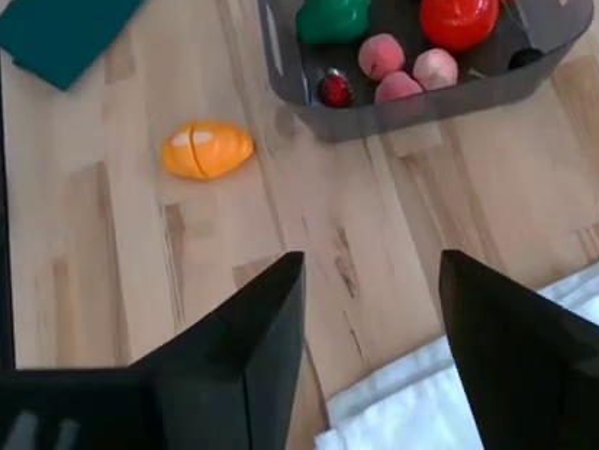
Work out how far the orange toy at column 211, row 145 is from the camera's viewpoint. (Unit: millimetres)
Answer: Looks like 344 millimetres.
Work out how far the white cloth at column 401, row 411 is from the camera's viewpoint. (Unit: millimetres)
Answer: Looks like 288 millimetres.
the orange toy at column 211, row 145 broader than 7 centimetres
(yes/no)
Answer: no
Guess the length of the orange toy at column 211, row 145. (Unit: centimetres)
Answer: Around 6.8 centimetres, longest side.
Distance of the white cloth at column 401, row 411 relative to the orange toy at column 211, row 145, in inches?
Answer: My estimate is 8.7 inches.
